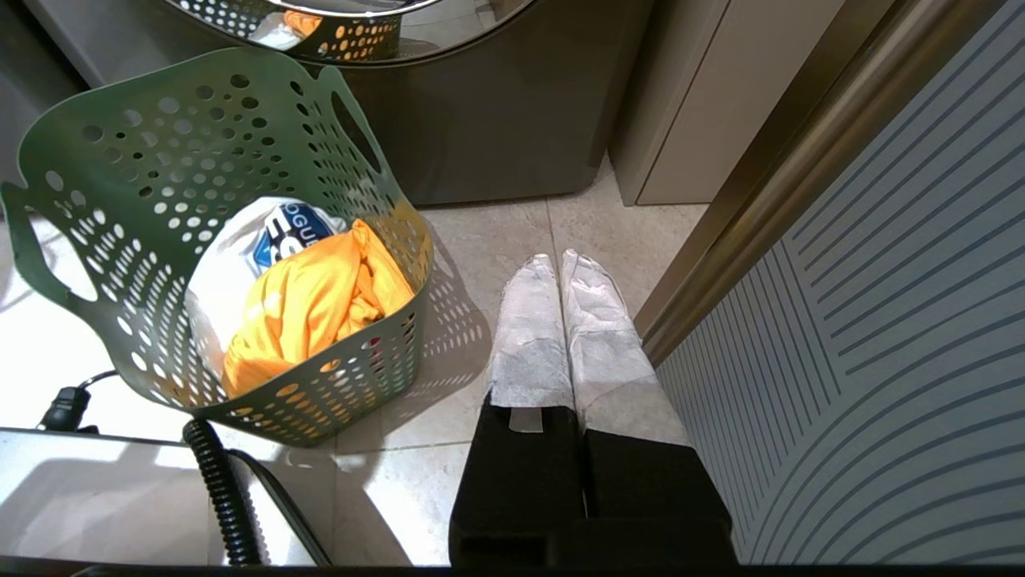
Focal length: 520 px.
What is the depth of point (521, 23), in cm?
58.5
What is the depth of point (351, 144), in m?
0.569
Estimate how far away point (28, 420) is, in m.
0.655
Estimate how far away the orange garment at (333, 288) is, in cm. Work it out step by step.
Real size: about 22.4 cm
Edges: (224, 348), (392, 256)
Size in the image = sqrt((392 - 224)^2 + (348 - 256)^2) = 192 px
Distance = focal length * real size / size in the image = 520 * 22.4 / 192 = 60.7 cm
